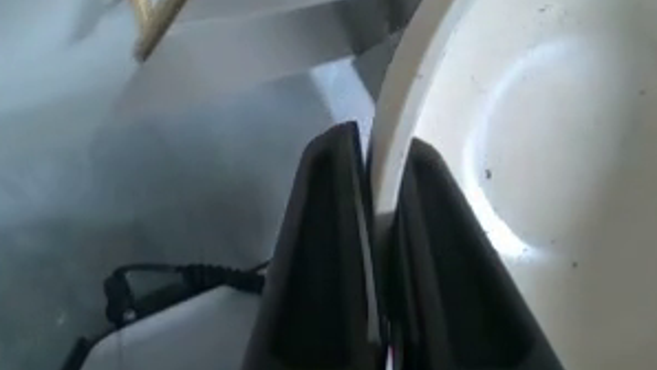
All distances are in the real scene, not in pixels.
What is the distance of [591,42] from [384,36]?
28.93 inches

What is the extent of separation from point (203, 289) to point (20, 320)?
243mm

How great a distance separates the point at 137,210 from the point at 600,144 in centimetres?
79.5

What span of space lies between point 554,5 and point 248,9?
0.470 meters

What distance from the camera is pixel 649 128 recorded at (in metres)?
0.168

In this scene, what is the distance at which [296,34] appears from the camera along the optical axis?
900 mm

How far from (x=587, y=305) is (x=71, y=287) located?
786 mm

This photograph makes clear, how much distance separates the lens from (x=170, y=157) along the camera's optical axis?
92.0 centimetres

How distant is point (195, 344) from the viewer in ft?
2.361

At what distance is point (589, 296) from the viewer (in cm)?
17.6

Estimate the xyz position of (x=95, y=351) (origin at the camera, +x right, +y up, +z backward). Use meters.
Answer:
(-0.223, -0.159, -0.677)

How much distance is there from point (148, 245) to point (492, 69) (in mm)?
809

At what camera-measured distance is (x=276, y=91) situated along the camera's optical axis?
0.993 metres

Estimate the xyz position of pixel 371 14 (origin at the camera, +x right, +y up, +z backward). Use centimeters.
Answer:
(5.0, 20.9, -87.7)

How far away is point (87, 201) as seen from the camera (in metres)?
0.869

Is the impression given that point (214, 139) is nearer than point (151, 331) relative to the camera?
No

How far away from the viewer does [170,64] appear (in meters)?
0.814

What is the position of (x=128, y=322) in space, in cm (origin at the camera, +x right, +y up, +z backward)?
(-20.1, -13.7, -70.9)

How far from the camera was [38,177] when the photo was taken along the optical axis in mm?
844
